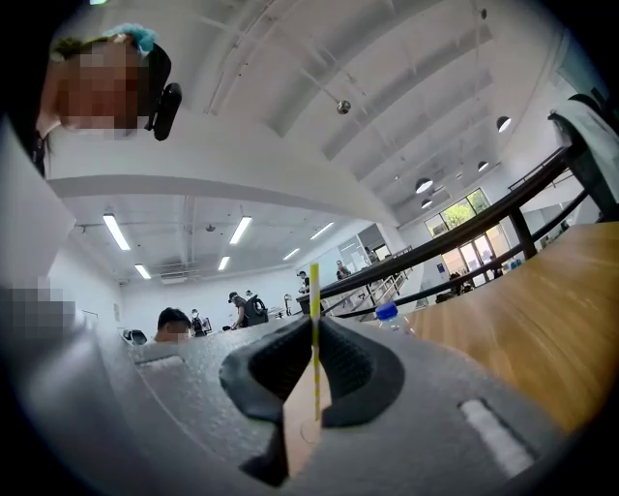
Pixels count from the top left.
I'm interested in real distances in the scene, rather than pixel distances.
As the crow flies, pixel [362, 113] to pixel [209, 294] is 304.8 in.
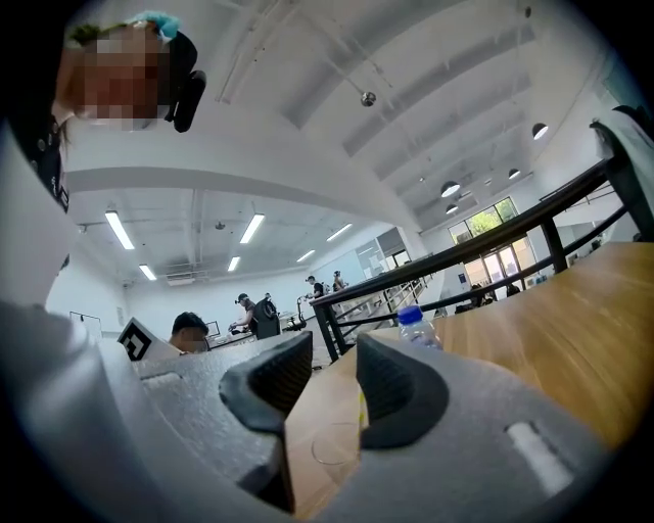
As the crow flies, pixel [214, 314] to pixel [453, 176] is 416.6 in.
